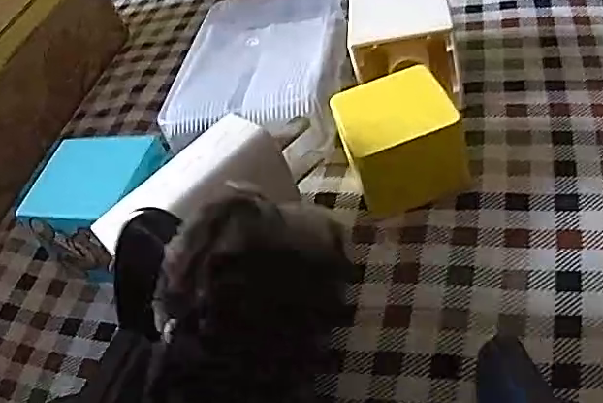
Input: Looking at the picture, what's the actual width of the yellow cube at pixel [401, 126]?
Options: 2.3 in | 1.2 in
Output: 1.2 in
